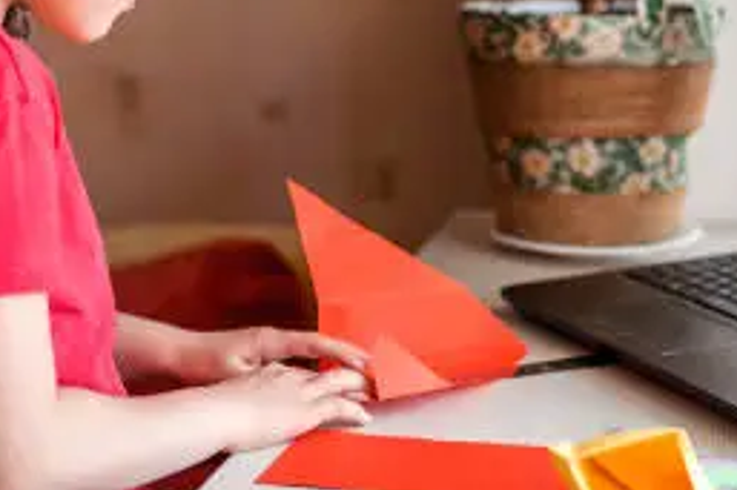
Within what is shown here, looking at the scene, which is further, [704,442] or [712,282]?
[712,282]

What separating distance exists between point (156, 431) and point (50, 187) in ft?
0.46

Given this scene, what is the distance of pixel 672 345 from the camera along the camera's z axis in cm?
104

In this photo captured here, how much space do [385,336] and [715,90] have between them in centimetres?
54

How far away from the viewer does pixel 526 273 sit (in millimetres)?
1302

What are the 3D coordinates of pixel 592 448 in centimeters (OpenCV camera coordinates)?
(10, 9, 77)

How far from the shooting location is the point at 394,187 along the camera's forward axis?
1.75 metres

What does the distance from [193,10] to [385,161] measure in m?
0.26

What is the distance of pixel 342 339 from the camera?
1045 millimetres

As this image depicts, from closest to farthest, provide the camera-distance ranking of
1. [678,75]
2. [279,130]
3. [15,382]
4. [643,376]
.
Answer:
[15,382] → [643,376] → [678,75] → [279,130]

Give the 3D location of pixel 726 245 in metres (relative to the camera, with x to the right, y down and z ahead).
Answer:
(0.30, 0.00, 1.38)

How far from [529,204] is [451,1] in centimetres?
39

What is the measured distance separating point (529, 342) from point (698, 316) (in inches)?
4.5

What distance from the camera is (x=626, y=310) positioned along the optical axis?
1.11 m

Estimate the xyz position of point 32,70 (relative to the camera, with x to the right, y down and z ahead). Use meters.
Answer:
(-0.18, -0.09, 0.90)

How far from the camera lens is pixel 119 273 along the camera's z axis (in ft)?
5.19

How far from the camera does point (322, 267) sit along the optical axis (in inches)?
42.8

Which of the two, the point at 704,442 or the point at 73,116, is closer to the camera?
the point at 704,442

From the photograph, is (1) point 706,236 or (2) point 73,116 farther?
(2) point 73,116

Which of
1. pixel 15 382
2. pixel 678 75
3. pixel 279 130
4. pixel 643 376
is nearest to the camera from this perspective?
pixel 15 382

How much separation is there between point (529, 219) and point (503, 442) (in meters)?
0.46

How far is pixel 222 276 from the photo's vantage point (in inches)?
59.4

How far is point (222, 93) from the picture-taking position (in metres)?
1.77
